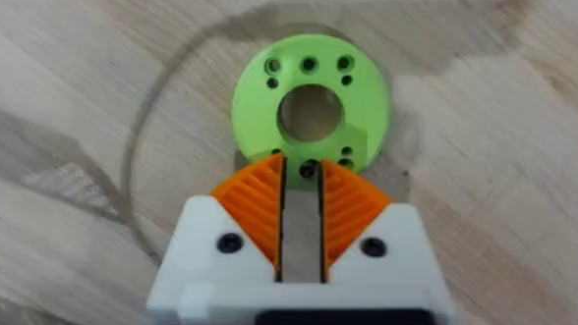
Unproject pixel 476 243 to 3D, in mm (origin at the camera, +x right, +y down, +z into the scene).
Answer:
(127, 55, 243)

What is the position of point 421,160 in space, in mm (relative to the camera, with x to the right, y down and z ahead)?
(83, -1, 225)

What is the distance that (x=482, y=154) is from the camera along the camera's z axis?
0.223 meters

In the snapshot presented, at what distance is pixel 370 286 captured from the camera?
0.376ft

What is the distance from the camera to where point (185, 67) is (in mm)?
208

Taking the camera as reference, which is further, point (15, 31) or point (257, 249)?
point (15, 31)

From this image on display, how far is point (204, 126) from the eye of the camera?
22.0cm

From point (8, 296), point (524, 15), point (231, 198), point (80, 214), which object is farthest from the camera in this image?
point (8, 296)

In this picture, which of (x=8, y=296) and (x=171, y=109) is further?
(x=8, y=296)

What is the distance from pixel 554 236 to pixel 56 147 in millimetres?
330

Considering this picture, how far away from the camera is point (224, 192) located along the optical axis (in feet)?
0.555

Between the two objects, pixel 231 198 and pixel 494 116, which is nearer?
pixel 231 198

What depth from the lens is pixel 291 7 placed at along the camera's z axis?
0.197m

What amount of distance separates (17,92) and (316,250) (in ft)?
0.692

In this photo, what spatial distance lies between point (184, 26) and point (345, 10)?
91 mm

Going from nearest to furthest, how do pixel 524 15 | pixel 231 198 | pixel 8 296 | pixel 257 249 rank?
pixel 257 249 < pixel 231 198 < pixel 524 15 < pixel 8 296

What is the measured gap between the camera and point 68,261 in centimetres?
25.5

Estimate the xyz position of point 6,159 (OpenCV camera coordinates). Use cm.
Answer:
(-18.0, -0.2, 23.0)

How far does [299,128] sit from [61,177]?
0.157 meters

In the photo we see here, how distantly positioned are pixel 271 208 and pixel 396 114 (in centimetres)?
10.2

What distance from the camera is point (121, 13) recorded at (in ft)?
0.654

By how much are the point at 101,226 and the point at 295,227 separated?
0.131m

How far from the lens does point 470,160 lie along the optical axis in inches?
8.82
